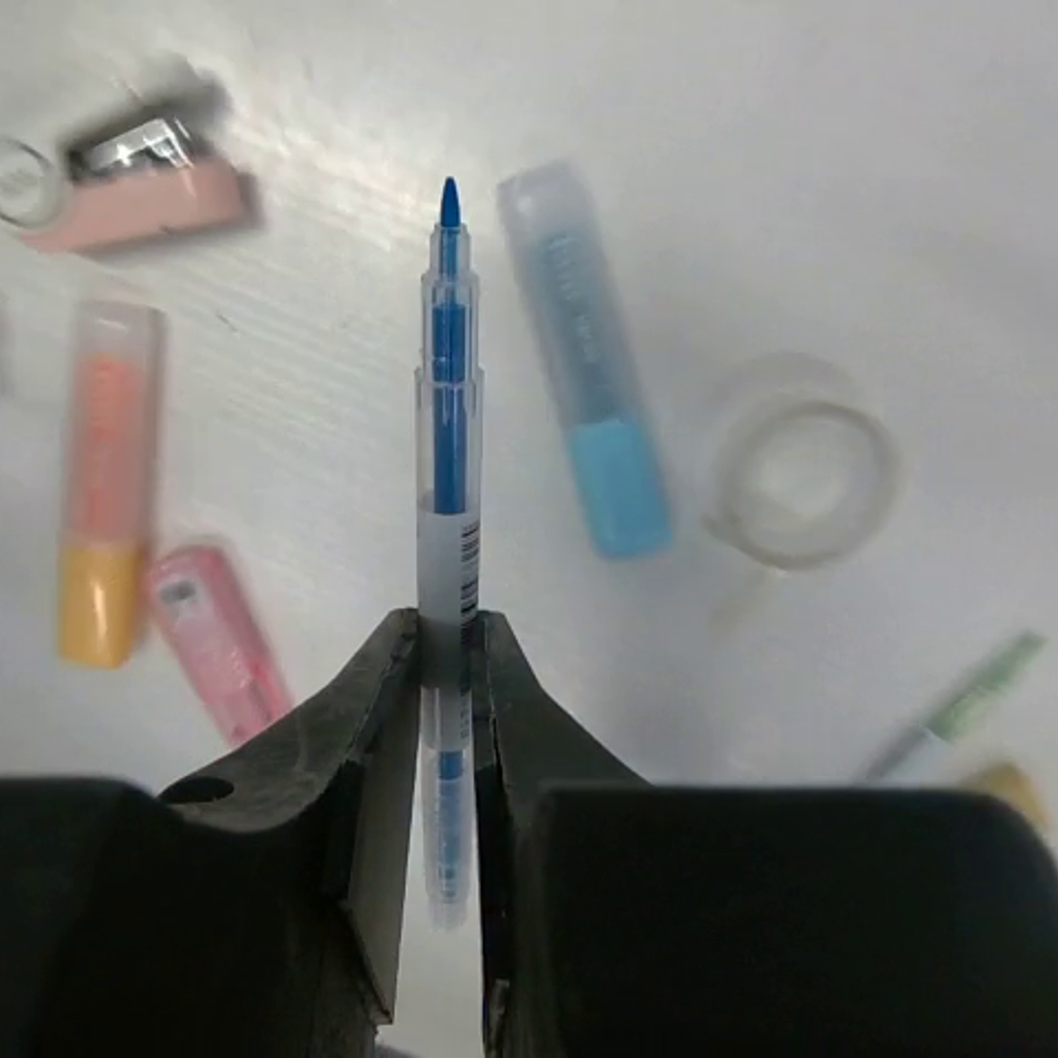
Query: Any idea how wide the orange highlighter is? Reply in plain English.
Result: The orange highlighter measures 24 millimeters across.
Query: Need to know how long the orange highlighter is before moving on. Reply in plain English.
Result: At its longest, the orange highlighter measures roughly 117 millimeters.
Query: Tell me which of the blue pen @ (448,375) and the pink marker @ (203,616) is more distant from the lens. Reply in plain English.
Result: Of the pair the blue pen @ (448,375) and the pink marker @ (203,616), the one farther out is the pink marker.
